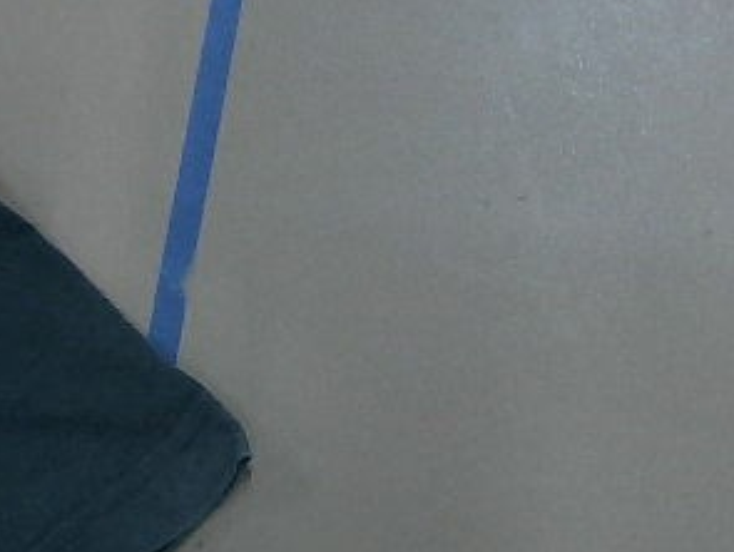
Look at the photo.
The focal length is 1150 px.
what depth is the spot at 598,471 at
1. 48.5 centimeters 2. 32.6 centimeters
2
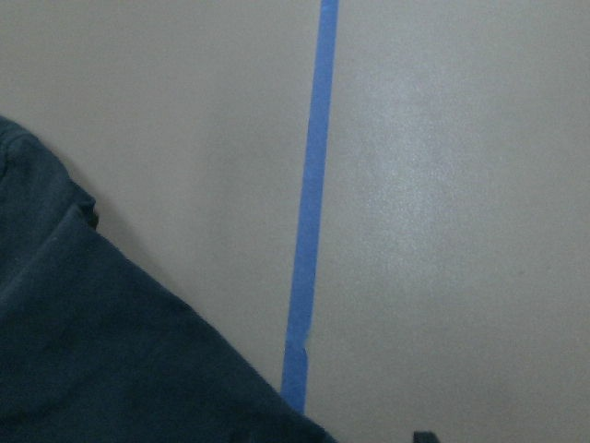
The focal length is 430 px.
what depth is the spot at 548,176 at
1. 10.5 centimeters 2. 18.8 centimeters
2
